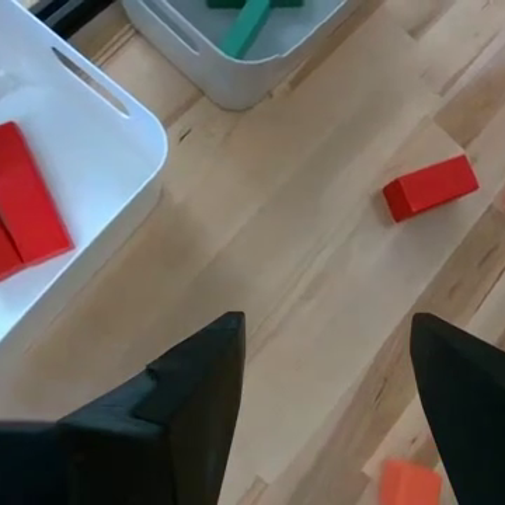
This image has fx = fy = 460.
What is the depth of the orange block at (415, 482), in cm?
31.7
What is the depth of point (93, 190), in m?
0.31
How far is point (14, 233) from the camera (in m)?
0.28
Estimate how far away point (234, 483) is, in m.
0.30
